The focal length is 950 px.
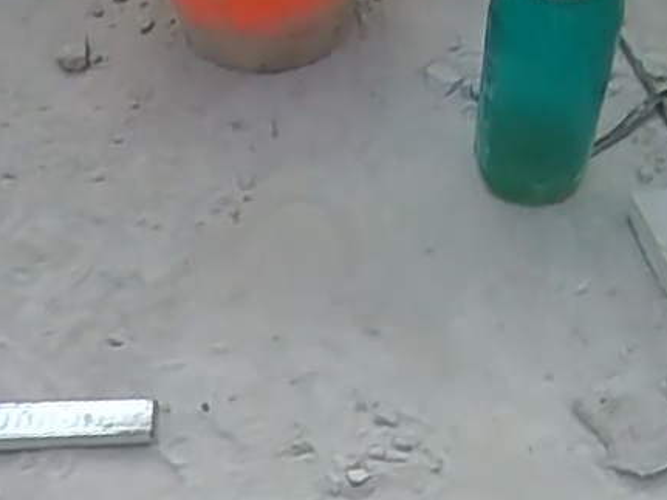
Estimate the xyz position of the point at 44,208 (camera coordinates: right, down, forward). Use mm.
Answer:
(-240, -35, 800)

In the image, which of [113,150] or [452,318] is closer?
[452,318]

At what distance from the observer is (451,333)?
70.4 cm

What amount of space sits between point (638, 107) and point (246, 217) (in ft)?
1.22

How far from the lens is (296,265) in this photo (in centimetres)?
74.4

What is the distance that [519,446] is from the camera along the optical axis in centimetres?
64.4

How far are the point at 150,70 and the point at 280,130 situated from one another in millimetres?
159

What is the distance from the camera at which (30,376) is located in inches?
27.35

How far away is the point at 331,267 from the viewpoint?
29.35 inches

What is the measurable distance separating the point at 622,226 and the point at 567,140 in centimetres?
8.4

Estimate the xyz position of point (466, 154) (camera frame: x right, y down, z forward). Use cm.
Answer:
(11.4, -8.2, 81.4)

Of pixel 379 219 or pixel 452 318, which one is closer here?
pixel 452 318

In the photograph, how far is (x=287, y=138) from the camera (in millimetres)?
837

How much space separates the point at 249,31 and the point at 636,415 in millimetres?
509

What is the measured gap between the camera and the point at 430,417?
66.3cm

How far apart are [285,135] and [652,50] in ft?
1.20

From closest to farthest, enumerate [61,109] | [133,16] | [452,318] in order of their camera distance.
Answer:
[452,318], [61,109], [133,16]

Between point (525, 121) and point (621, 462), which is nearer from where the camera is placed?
point (621, 462)

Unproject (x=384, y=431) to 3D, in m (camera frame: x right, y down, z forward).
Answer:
(0.035, 0.124, 0.653)

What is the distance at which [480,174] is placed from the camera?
0.79 m

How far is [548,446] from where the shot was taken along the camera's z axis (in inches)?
25.31

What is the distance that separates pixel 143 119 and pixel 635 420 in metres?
0.50

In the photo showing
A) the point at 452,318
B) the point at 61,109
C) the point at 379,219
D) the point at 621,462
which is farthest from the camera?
the point at 61,109
